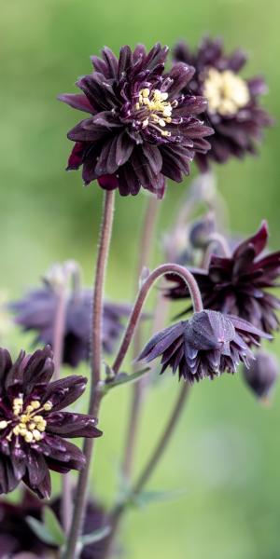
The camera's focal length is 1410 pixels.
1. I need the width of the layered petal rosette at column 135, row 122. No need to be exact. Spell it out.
Four centimetres.
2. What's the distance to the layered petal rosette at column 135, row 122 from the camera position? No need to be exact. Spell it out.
Thirty-nine centimetres.
